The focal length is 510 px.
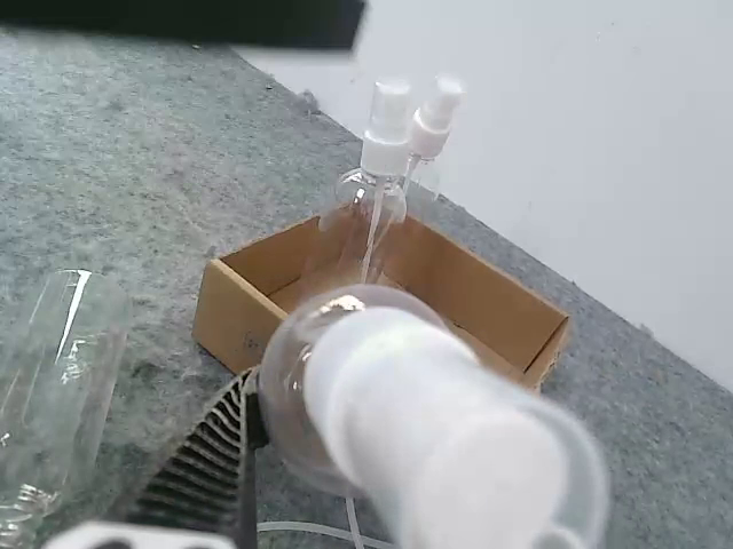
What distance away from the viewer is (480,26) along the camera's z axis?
45.1cm

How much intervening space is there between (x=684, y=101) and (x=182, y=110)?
412 mm

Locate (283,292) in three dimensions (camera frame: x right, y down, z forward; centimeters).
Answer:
(-5.9, 1.1, 32.6)

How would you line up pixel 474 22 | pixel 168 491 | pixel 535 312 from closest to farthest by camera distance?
pixel 168 491, pixel 535 312, pixel 474 22

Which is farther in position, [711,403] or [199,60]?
[199,60]

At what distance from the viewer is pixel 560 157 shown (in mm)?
447

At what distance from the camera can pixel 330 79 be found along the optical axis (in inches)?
22.01

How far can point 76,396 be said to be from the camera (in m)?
0.227

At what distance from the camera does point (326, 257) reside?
30.0cm

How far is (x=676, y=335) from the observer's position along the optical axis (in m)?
0.437

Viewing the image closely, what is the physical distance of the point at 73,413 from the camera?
221 mm

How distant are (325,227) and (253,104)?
0.305 meters

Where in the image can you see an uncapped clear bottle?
[63,342]

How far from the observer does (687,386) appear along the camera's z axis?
1.342 ft

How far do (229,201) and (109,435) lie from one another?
0.671ft

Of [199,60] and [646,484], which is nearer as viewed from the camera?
[646,484]

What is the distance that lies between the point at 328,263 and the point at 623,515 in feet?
0.708

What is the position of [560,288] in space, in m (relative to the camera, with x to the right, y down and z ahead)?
(0.163, 0.012, 0.460)
